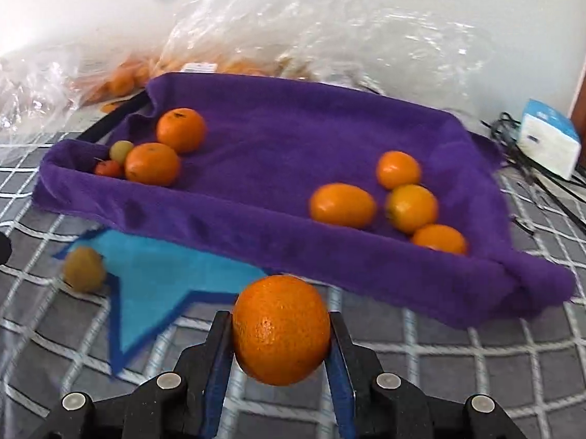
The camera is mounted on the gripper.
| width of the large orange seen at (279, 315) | 0.03 m |
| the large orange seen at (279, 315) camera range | 0.10 m |
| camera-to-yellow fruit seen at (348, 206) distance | 0.19 m |
